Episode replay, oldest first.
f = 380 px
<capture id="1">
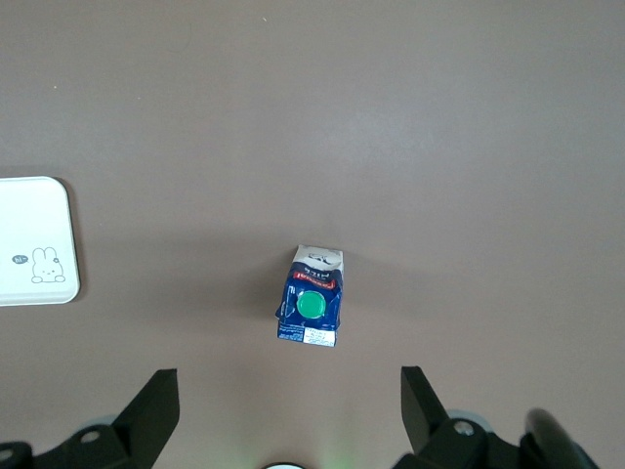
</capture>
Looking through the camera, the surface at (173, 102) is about 614 mm away.
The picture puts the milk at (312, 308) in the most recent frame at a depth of 445 mm.
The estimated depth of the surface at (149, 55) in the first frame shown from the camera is 604 mm.
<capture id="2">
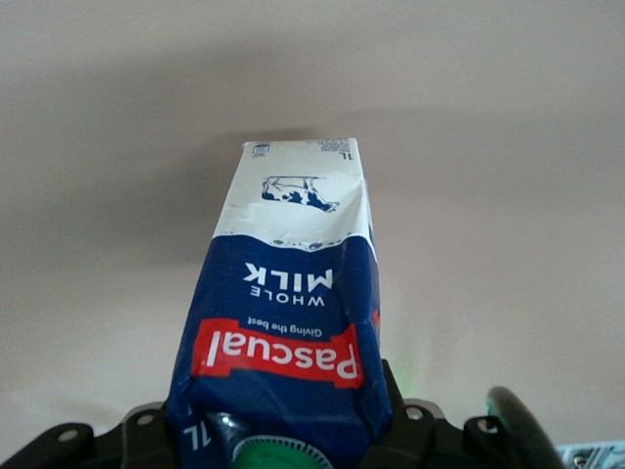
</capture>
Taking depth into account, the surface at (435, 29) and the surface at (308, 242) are 227 mm apart.
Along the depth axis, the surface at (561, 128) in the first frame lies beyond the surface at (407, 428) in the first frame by 465 mm.
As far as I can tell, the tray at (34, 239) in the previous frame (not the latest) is 648 mm from the camera.
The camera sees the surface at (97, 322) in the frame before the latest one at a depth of 674 mm.
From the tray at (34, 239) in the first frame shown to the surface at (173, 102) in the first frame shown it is 341 mm.
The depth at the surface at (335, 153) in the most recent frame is 232 mm.
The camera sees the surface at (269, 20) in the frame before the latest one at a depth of 591 mm.
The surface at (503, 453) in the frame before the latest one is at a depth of 100 mm.
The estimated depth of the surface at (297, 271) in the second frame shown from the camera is 150 mm.
